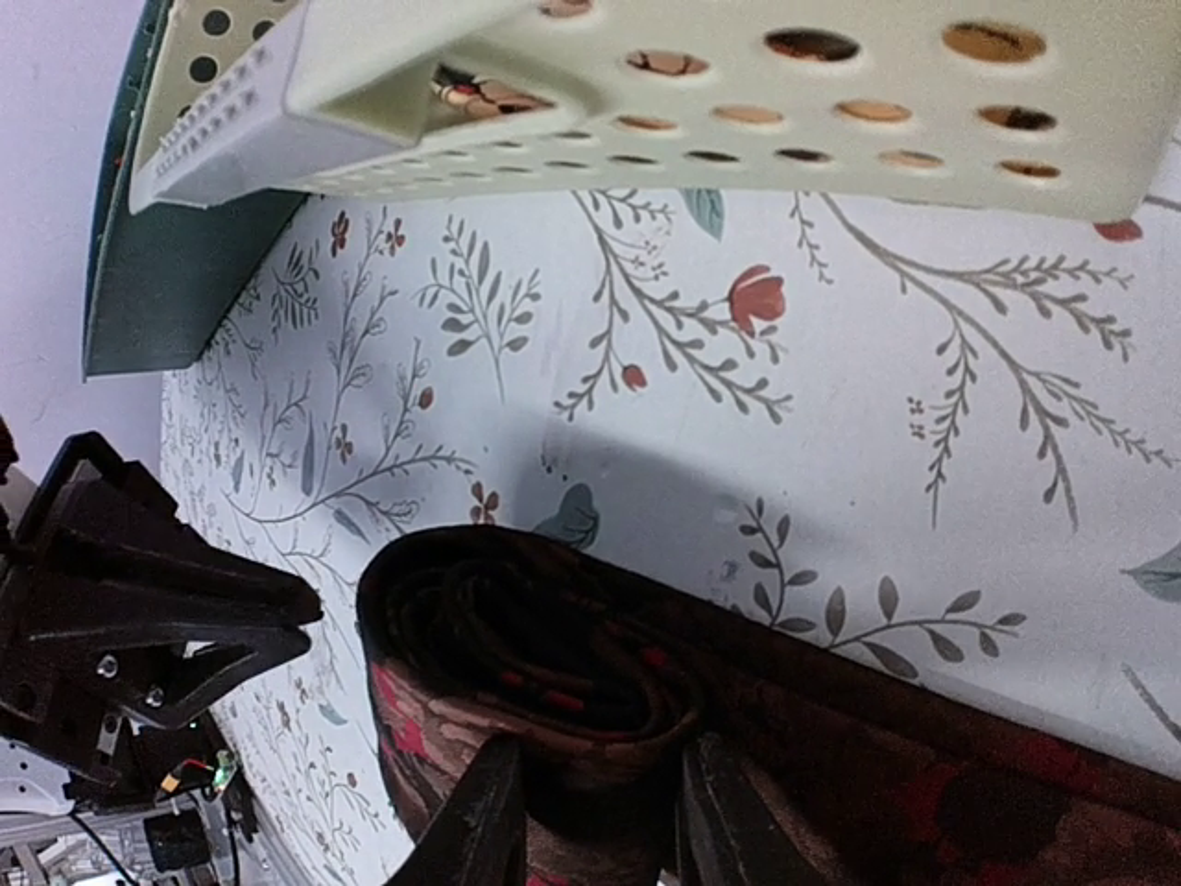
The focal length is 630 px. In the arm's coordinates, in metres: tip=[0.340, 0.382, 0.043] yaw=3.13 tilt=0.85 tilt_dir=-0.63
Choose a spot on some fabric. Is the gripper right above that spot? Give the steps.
Fabric: at (499, 632)
Going straight down, the gripper lands at: (602, 761)
Error right in the image: about -0.027 m
Error up in the image: about 0.017 m
Image right, in the arm's axes = (cos(yaw), sin(yaw)) = (cos(3.13), sin(3.13)) = (-1.000, 0.012)
Image up, in the arm's axes = (-sin(yaw), cos(yaw)) = (-0.012, -1.000)
Move = error right * image right + error up * image up = -0.027 * (-1.000, 0.012) + 0.017 * (-0.012, -1.000) = (0.027, -0.017) m
Goal = tip + move = (0.340, 0.382) + (0.027, -0.017) = (0.367, 0.365) m
Distance to move = sqrt(0.027^2 + (-0.017)^2) = 0.032 m
Lined up (within 0.02 m)? 0.032 >= 0.02, so no
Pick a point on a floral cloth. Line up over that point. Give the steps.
Floral cloth: at (879, 425)
Going straight down, the gripper lands at: (602, 761)
Error right in the image: about 0.033 m
Error up in the image: about 0.053 m
Image right, in the arm's axes = (cos(yaw), sin(yaw)) = (cos(3.13), sin(3.13)) = (-1.000, 0.012)
Image up, in the arm's axes = (-sin(yaw), cos(yaw)) = (-0.012, -1.000)
Move = error right * image right + error up * image up = 0.033 * (-1.000, 0.012) + 0.053 * (-0.012, -1.000) = (-0.034, -0.053) m
Goal = tip + move = (0.340, 0.382) + (-0.034, -0.053) = (0.306, 0.329) m
Distance to move = sqrt((-0.034)^2 + (-0.053)^2) = 0.063 m
Lined up before moving (within 0.02 m)? 0.063 >= 0.02, so no
